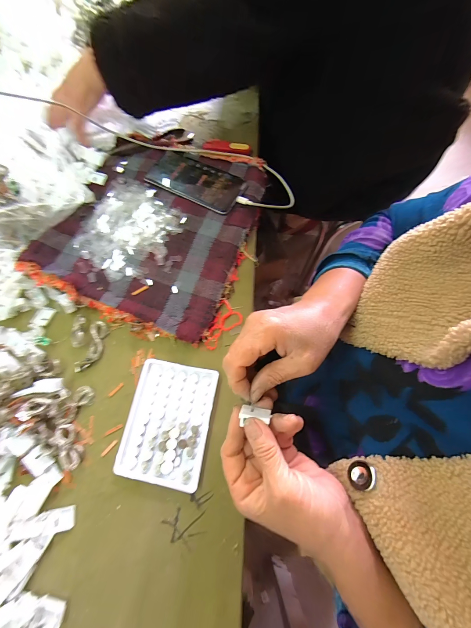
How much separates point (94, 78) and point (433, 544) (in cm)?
68.2

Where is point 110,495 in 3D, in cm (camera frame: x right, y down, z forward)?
(-13.9, 19.9, 27.2)

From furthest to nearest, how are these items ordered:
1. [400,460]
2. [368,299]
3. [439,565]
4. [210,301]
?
[210,301], [368,299], [400,460], [439,565]

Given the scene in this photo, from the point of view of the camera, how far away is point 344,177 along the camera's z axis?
0.661 m

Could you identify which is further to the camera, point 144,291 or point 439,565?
point 144,291

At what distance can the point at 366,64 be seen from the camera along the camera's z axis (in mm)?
542

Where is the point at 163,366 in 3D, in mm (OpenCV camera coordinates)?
(-94, 67, 324)

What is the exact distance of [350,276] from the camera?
0.968 ft

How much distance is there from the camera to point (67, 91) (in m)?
0.424

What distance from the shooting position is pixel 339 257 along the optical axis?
32.0 cm

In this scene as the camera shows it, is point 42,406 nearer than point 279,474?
No

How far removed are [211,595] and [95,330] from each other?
1.023ft

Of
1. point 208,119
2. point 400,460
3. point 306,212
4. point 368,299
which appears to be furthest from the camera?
point 306,212

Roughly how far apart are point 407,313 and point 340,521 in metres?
0.175

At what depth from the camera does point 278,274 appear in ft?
4.055

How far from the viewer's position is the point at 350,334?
287 millimetres

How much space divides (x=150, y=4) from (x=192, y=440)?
0.569 metres

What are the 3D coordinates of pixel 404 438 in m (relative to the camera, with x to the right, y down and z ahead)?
(0.140, 0.105, 0.233)

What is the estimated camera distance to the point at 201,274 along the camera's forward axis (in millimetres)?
366

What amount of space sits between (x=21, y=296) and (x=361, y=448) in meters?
0.468

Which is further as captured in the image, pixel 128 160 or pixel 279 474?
pixel 128 160

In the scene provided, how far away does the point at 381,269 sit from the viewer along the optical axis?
269 mm

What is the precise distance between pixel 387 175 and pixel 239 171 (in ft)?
1.382
